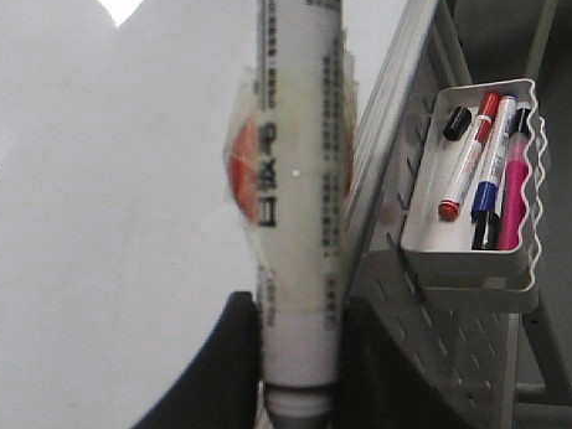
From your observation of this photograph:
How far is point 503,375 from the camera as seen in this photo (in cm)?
68.9

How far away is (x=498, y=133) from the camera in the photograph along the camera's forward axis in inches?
19.64

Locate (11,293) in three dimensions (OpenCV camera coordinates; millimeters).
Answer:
(-96, 27, 221)

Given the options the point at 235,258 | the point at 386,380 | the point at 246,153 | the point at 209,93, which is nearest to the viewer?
the point at 386,380

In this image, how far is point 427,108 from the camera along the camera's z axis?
52.8 centimetres

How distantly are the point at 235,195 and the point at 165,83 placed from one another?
19.3cm

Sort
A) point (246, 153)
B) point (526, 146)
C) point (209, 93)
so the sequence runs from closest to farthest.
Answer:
1. point (246, 153)
2. point (209, 93)
3. point (526, 146)

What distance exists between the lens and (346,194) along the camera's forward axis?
11.0 centimetres

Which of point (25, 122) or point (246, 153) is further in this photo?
point (25, 122)

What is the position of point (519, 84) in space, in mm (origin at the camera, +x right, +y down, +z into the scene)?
(200, -111, 515)

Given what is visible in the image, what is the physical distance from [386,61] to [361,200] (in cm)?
11.3

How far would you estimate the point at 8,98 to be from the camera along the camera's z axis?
0.867 ft

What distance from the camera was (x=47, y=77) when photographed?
277mm

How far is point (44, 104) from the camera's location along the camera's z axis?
26.8 centimetres

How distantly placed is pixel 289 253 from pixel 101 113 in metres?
0.198

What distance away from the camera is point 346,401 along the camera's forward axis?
0.317ft

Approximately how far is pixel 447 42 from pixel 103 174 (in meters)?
0.391

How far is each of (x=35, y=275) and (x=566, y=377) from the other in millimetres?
955

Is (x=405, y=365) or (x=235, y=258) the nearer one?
(x=405, y=365)

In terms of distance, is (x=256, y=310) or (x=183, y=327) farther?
(x=183, y=327)

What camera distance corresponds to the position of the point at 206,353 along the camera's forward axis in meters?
0.092

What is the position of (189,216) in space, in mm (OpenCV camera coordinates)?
(-41, 1, 259)

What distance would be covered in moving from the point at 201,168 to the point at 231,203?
2.2 centimetres
